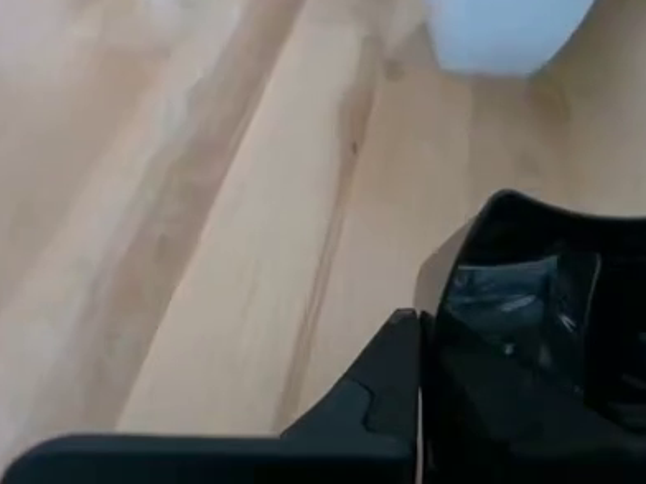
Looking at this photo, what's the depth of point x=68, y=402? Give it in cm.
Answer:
That's 13.9 cm.
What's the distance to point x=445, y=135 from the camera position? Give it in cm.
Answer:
Maybe 21.0 cm.
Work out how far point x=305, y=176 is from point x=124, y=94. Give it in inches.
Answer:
About 3.0 in, straight-line.
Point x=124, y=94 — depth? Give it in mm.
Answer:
Roughly 204 mm.
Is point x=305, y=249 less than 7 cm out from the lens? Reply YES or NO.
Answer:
NO
